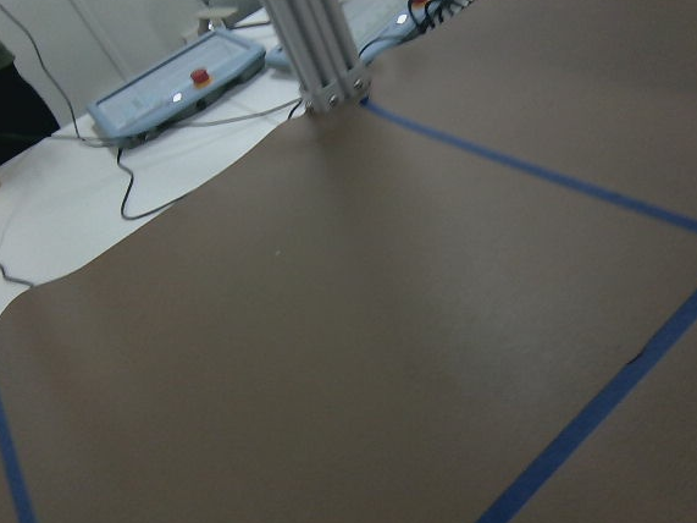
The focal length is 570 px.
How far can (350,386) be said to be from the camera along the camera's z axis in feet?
1.100

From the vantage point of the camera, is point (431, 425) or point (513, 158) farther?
point (513, 158)

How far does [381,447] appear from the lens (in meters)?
0.300

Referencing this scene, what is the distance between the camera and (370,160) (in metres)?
0.526

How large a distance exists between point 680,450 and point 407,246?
22.0 cm

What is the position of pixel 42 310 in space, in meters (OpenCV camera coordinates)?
(-0.274, 0.044, 0.514)

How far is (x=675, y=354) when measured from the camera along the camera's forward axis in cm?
28.2

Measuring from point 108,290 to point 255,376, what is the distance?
21.1 centimetres

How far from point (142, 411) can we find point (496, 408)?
22.8 centimetres

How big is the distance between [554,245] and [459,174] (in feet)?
0.401

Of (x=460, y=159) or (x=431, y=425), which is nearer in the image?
(x=431, y=425)

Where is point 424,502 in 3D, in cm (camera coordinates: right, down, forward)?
(3.6, 11.6, 27.0)

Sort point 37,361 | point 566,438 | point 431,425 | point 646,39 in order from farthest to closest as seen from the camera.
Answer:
point 646,39 > point 37,361 > point 431,425 > point 566,438

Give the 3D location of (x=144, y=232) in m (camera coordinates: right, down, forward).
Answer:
(-0.198, -0.028, 0.558)

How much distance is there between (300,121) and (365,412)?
15.86 inches

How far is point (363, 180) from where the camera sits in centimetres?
50.4

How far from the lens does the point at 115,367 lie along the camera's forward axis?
425mm

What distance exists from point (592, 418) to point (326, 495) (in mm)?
139

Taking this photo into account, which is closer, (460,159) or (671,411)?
(671,411)

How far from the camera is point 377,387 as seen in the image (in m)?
0.328

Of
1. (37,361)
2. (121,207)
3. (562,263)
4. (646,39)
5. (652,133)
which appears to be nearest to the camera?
(562,263)

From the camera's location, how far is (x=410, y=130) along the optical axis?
54.5 cm

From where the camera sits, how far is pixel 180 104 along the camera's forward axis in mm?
878
